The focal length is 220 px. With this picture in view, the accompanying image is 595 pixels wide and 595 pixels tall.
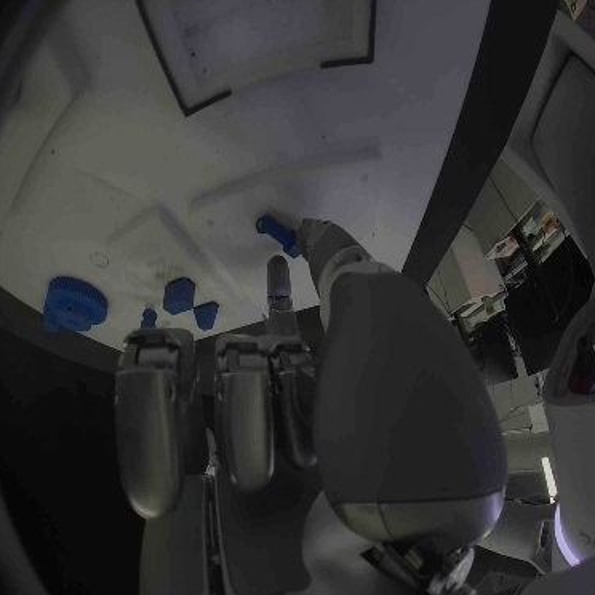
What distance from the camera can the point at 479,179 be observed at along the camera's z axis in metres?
0.12

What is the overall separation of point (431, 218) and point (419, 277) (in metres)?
0.11

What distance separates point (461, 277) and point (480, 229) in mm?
487

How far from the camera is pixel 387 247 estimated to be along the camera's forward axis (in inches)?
7.00

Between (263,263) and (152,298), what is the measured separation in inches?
4.01

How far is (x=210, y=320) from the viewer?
0.596 feet

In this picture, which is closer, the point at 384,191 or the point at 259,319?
the point at 384,191

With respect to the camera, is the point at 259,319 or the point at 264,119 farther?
the point at 259,319

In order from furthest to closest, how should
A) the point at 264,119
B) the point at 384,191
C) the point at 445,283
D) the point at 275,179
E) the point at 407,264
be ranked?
the point at 445,283 > the point at 407,264 > the point at 384,191 > the point at 275,179 > the point at 264,119

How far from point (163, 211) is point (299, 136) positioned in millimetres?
84

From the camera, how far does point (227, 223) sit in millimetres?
124

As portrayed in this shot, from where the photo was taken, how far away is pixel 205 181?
0.345 ft

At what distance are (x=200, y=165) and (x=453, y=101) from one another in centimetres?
13.6

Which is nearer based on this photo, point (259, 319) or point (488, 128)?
point (488, 128)

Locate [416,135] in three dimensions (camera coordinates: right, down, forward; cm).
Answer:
(6.4, -7.5, 9.6)

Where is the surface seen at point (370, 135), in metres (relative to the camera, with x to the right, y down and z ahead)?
(0.036, -0.069, 0.096)

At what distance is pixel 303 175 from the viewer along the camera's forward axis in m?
0.11

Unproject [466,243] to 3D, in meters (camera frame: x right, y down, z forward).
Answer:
(1.149, -0.317, 1.167)

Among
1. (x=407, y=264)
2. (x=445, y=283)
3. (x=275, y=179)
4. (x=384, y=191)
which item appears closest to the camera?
(x=275, y=179)

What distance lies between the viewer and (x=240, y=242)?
0.458 ft

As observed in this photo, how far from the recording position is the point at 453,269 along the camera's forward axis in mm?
1188

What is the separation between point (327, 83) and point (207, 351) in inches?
12.20

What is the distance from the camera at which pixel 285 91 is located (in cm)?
7.8
